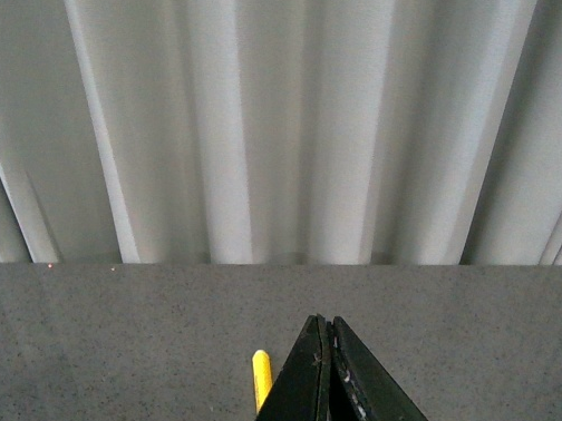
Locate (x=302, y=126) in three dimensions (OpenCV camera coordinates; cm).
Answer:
(2.6, -10.2, 54.7)

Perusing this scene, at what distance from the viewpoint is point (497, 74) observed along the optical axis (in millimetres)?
440

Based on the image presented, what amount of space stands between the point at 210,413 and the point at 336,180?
297 millimetres

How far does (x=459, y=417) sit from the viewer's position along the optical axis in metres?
0.377

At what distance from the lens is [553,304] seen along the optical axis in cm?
50.8

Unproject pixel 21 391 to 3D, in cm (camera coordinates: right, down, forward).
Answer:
(-24.0, 16.8, 39.9)

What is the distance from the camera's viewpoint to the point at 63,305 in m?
0.505

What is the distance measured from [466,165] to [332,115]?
0.161 m

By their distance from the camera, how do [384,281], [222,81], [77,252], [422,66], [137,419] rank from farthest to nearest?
1. [77,252]
2. [384,281]
3. [422,66]
4. [222,81]
5. [137,419]

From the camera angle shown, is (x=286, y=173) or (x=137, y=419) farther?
(x=286, y=173)

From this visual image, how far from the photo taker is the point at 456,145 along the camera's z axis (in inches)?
19.75

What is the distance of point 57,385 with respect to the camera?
40.5 centimetres

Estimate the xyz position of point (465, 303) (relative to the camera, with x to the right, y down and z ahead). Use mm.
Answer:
(214, 108, 510)

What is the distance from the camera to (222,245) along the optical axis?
586 millimetres

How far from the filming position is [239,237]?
0.563 metres

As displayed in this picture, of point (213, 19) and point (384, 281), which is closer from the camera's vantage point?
point (213, 19)

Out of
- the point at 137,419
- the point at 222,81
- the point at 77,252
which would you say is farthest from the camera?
the point at 77,252

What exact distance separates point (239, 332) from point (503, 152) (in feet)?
1.252

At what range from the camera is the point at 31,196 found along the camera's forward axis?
1.706 feet

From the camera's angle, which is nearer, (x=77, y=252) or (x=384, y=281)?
(x=384, y=281)

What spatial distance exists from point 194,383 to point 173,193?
0.856 feet

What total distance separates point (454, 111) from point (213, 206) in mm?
302

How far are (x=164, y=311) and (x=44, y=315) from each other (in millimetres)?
135
